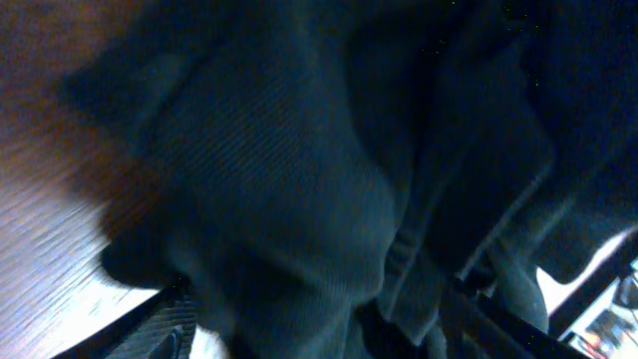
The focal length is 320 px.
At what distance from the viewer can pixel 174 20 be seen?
0.246ft

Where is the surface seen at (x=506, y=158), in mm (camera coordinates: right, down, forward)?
(60, -7, 103)

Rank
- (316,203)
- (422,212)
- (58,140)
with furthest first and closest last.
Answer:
1. (422,212)
2. (316,203)
3. (58,140)

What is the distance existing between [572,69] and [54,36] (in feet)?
0.429

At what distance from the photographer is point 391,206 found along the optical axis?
117mm

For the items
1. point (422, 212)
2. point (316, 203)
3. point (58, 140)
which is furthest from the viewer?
point (422, 212)

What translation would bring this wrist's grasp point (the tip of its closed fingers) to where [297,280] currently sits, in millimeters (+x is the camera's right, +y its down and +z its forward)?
(-6, -1, 10)

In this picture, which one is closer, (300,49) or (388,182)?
(300,49)

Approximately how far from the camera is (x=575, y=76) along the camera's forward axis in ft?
0.302

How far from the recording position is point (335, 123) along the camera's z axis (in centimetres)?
9.8

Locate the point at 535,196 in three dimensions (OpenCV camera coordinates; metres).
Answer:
(0.071, 0.006, 0.105)

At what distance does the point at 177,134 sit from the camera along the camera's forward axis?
0.272ft

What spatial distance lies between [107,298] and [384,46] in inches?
4.60

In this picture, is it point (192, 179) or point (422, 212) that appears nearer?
point (192, 179)

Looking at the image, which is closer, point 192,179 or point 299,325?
point 192,179

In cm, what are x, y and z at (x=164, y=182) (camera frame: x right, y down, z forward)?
(-4.4, 0.1, 9.1)

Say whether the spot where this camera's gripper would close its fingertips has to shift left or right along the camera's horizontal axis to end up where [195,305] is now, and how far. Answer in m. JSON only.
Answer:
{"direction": "left", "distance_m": 0.036}

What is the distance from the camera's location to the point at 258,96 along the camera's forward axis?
8.5cm

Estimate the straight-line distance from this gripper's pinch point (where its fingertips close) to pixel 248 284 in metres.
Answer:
0.024

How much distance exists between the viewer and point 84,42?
0.230 feet

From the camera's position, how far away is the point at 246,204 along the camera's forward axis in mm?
95

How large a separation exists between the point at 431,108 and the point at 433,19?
0.092 ft

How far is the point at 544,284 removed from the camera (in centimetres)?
31.2

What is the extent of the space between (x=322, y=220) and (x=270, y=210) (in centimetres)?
1.7

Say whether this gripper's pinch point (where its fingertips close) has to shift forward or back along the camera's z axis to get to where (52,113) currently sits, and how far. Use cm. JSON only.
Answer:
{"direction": "back", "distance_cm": 2.2}

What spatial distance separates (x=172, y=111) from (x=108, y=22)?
23 mm
